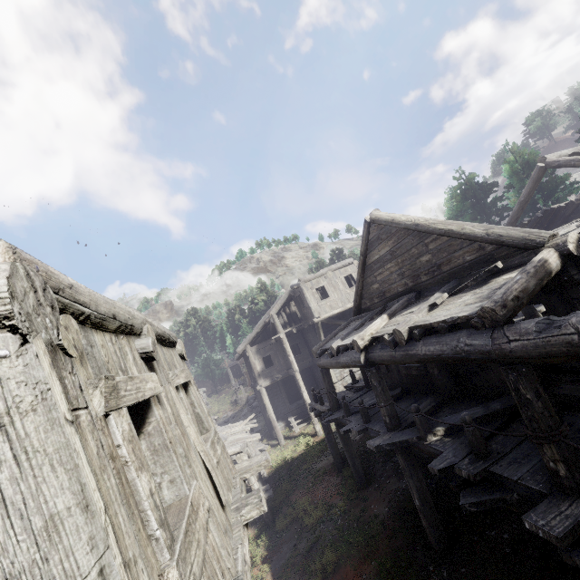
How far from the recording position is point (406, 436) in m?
7.25

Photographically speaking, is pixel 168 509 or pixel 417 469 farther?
pixel 417 469

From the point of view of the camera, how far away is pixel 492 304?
182 inches

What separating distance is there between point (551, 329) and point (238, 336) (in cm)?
7712

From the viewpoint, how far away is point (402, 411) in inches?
352

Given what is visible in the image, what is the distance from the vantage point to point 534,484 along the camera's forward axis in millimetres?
4410

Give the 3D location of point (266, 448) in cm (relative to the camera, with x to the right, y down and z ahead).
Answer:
(-171, 1171, 2147)

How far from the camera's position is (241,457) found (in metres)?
14.2

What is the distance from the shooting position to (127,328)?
2.88 metres

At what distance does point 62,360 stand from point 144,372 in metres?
1.48

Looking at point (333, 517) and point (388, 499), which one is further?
point (333, 517)

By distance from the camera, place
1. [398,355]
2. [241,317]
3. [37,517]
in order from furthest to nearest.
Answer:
[241,317] → [398,355] → [37,517]

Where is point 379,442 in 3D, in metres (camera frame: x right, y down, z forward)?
(2.34, 4.00, 7.61)

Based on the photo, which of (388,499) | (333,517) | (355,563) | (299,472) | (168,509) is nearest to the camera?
(168,509)

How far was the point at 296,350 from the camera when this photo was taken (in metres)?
28.2

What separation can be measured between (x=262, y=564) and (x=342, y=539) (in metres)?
4.15

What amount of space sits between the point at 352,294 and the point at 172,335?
16721 mm

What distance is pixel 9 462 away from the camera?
1.11 metres

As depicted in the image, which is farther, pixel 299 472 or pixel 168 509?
pixel 299 472

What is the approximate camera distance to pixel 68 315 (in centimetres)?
174

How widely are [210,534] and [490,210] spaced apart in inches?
1322

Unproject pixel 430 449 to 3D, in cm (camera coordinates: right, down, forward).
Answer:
(323, 364, 664)

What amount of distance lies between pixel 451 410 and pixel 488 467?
2663mm
